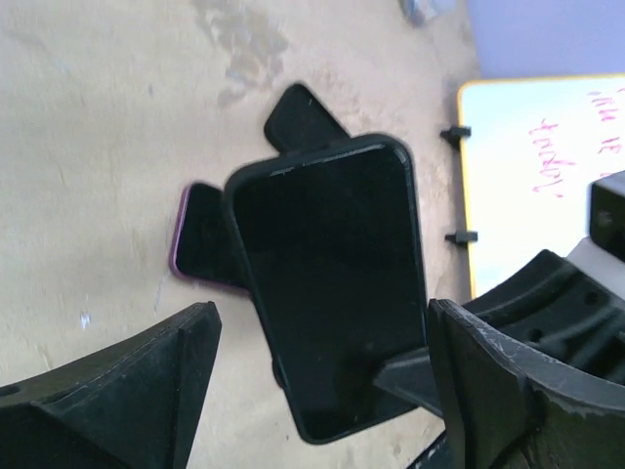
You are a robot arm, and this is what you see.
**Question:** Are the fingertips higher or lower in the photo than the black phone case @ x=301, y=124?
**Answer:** lower

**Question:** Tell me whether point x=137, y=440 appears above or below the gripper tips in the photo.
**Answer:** below

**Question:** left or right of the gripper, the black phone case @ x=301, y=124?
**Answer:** left

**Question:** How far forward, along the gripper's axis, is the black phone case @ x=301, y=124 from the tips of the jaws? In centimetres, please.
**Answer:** 25.4

